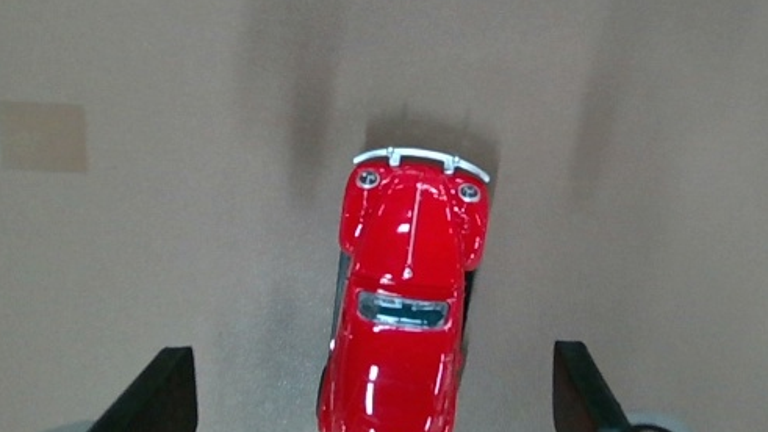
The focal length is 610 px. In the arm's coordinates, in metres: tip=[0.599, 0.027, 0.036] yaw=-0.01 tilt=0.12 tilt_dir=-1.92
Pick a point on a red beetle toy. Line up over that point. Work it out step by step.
Red beetle toy: pixel (401, 316)
Going straight down, the gripper lands at: (383, 329)
Offset right in the picture ≈ 0.006 m
Offset up in the picture ≈ 0.003 m
Picture right, in the arm's axes = (cos(yaw), sin(yaw)) = (cos(-0.01), sin(-0.01)) = (1.000, -0.010)
Picture up, in the arm's axes = (-sin(yaw), cos(yaw)) = (0.010, 1.000)
Move = offset right × picture right + offset up × picture up = 0.006 × (1.000, -0.010) + 0.003 × (0.010, 1.000) = (0.006, 0.003) m
Target = tip + move = (0.599, 0.027) + (0.006, 0.003) = (0.605, 0.030) m
Distance to move = √(0.006² + 0.003²) = 0.007 m
Lined up before moving (within 0.02 m)? 0.007 < 0.02, so yes
